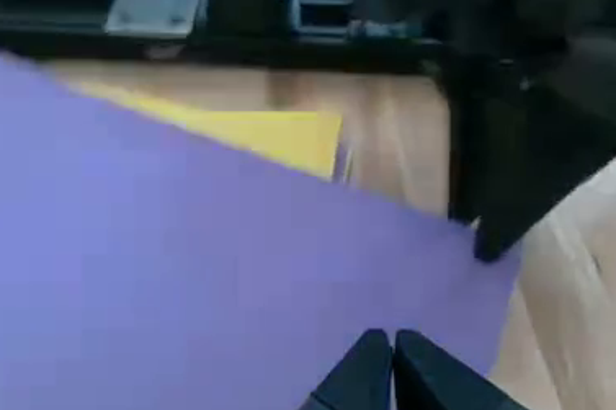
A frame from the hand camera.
**Question:** Teleop check — nudging the hand 8 in forward, would it still be short of the purple sheet near x=105, y=286? Yes or no?
**Answer:** No

**Question:** Does the purple sheet near x=105, y=286 lie left or right of the jaws? Tell me briefly.
**Answer:** Horizontally, the purple sheet near x=105, y=286 is offset from the gripper to the left.

